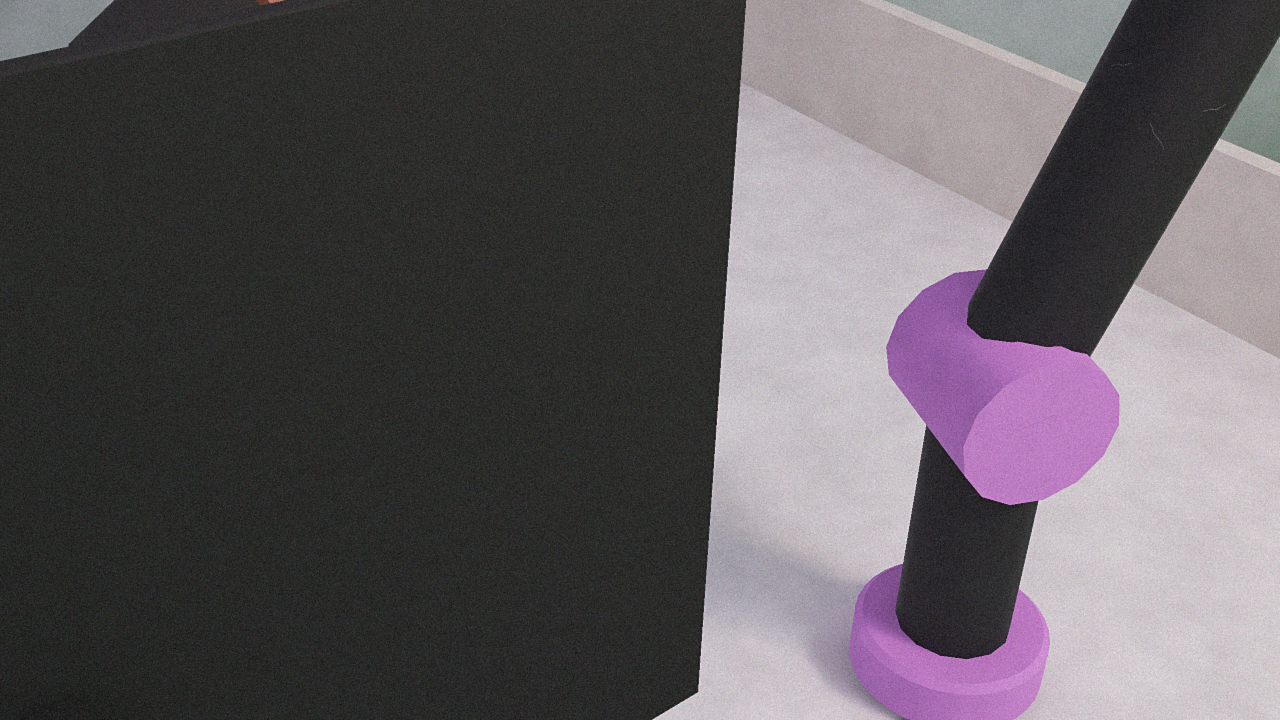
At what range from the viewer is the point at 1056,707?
2.603 ft

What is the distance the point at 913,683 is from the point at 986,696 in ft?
0.12

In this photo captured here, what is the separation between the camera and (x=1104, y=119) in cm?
63.4

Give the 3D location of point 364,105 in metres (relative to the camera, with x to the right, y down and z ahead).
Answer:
(-0.073, -0.067, 0.384)

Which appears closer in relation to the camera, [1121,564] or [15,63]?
[15,63]

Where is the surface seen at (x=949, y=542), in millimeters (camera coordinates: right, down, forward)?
(157, 93, 737)

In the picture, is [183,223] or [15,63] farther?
[183,223]

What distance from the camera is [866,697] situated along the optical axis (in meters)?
0.80

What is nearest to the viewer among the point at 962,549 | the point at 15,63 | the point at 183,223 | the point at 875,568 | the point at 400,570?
the point at 15,63

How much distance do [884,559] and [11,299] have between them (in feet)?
2.10

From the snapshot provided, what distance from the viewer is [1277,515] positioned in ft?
3.08

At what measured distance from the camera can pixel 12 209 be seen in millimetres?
335

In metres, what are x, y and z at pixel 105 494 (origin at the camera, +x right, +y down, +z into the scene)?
(-0.142, 0.036, 0.386)

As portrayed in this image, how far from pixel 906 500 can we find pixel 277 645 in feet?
1.86

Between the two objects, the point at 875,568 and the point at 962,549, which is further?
the point at 875,568

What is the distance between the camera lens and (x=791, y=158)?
1.37m

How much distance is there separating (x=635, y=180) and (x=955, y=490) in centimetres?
32.6

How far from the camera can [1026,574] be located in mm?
884

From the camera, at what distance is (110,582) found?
400 millimetres

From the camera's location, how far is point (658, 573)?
56.7 centimetres

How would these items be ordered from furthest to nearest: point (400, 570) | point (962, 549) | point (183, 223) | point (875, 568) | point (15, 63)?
point (875, 568), point (962, 549), point (400, 570), point (183, 223), point (15, 63)

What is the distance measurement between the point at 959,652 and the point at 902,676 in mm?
34

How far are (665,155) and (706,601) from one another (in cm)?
44.4
